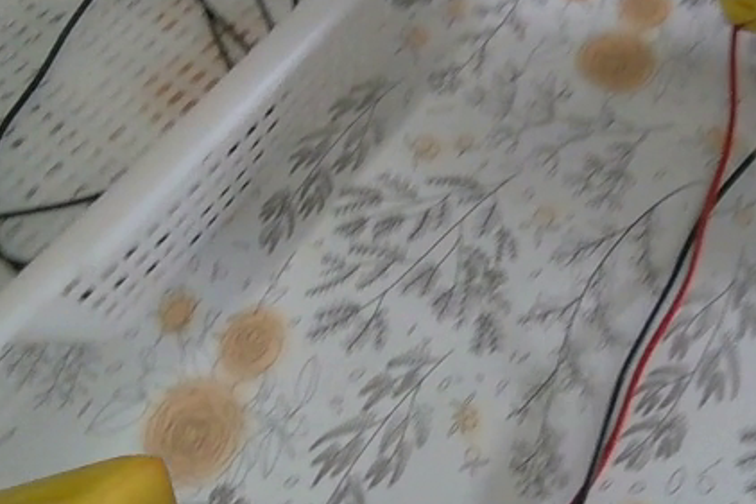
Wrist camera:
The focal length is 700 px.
lens-to-white basket at <137, 112> distance: 13.6 inches
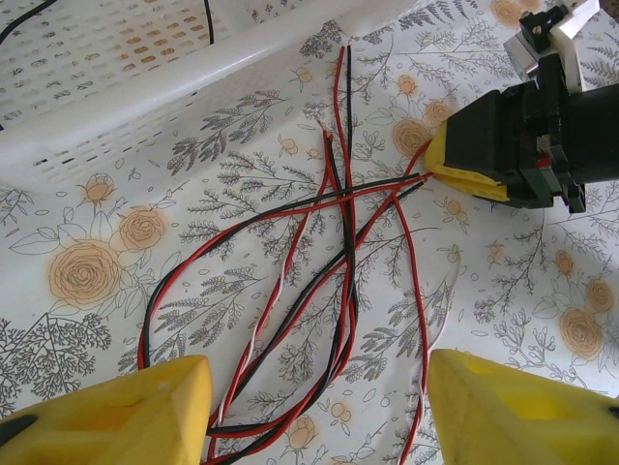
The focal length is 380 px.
lens-to-white basket at <93, 48> distance: 10.5 inches
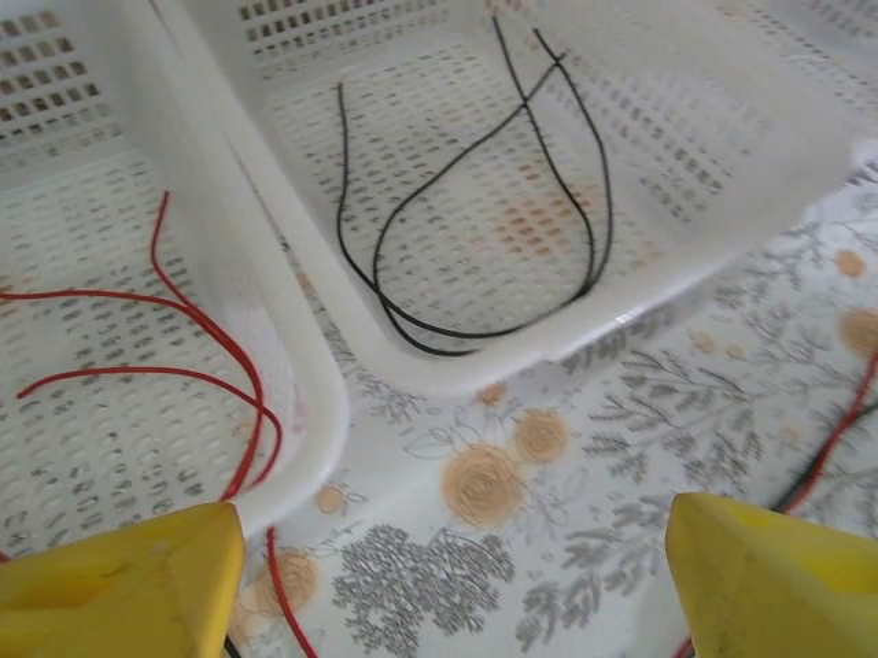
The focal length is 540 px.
lens-to-white basket at <723, 150> distance: 12.0 inches
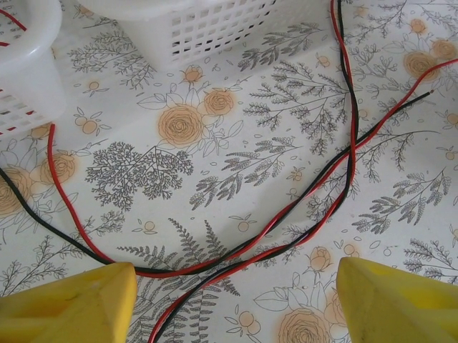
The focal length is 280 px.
lens-to-white basket at <32, 96> distance: 7.1 inches
